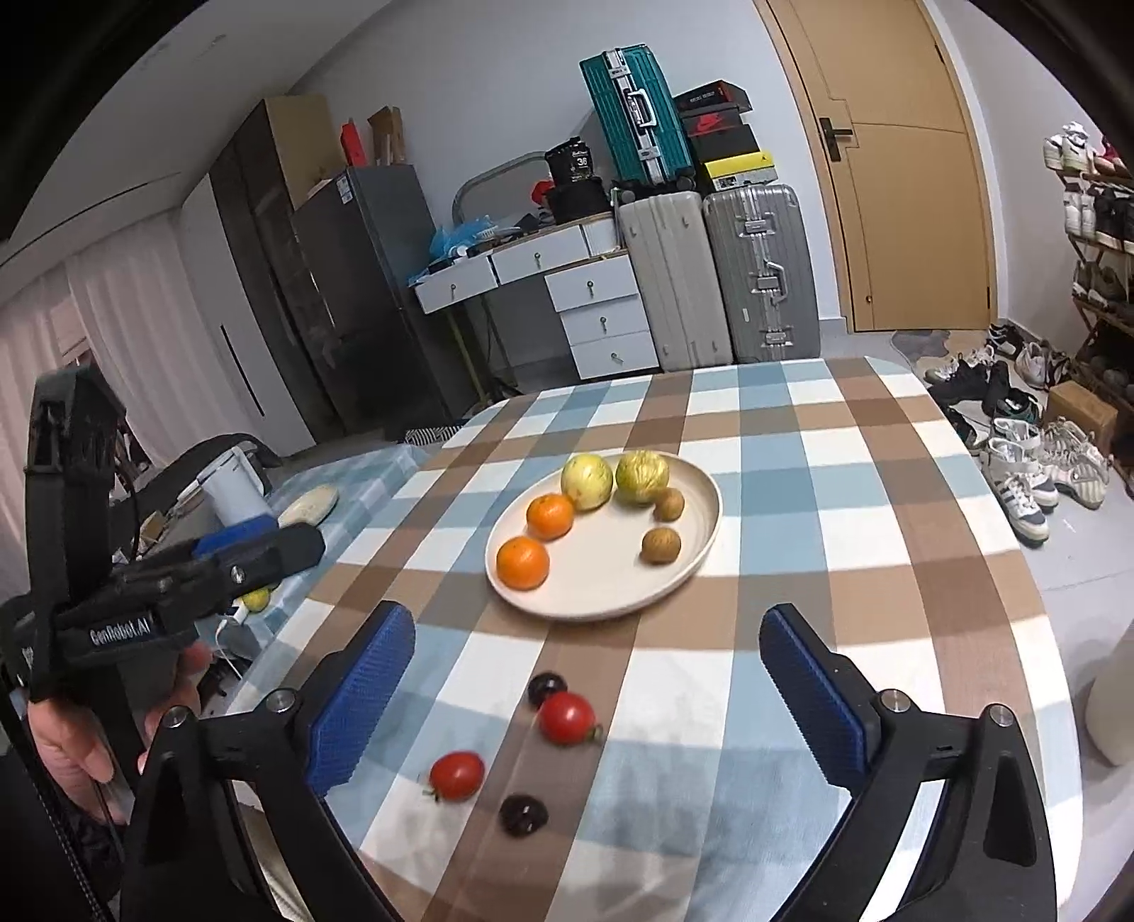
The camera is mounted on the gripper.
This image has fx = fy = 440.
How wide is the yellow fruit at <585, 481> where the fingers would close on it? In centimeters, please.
4.8 centimeters wide.
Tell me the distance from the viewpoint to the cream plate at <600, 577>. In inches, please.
Looks like 13.3 inches.
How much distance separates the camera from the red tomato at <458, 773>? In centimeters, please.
Roughly 20.7 centimeters.
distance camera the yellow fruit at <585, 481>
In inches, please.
15.4 inches.
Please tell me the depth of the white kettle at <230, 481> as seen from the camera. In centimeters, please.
It's 85.3 centimeters away.
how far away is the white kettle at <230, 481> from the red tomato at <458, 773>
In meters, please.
Estimated: 1.088 meters.
